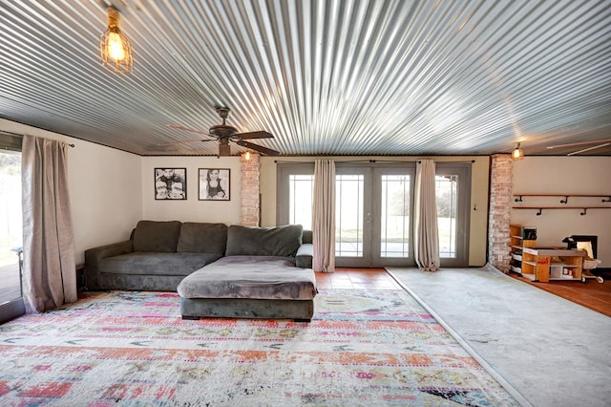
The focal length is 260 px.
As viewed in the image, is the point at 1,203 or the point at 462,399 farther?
the point at 1,203

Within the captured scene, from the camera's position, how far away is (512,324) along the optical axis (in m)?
2.88

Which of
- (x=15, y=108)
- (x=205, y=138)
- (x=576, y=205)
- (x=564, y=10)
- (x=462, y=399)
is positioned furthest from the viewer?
(x=576, y=205)

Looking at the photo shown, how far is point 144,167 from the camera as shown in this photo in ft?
17.8

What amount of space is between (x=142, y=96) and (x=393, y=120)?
2636mm

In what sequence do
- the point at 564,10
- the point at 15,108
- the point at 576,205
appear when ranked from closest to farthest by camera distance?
the point at 564,10, the point at 15,108, the point at 576,205

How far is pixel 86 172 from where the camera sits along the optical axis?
4055mm

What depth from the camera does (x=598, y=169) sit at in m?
4.93

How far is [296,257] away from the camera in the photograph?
3.64 metres

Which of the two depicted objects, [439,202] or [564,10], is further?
[439,202]

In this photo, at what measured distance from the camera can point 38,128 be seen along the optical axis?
132 inches

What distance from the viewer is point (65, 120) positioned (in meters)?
3.08

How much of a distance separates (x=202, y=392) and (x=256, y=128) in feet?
9.31

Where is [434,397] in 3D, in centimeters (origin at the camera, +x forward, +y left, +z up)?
(185, -92, -138)

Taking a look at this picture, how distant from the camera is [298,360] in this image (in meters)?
2.24

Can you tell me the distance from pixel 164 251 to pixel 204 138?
84.0 inches

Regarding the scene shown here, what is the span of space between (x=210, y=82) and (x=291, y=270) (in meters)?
2.29

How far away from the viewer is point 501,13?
133 cm

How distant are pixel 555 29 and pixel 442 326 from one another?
2.72 meters

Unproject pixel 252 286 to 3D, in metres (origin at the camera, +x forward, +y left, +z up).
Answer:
(2.91, 0.59, -0.92)

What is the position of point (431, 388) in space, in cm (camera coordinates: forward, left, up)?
(194, -94, -138)

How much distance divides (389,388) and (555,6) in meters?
2.50

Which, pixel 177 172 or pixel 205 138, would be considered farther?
pixel 177 172
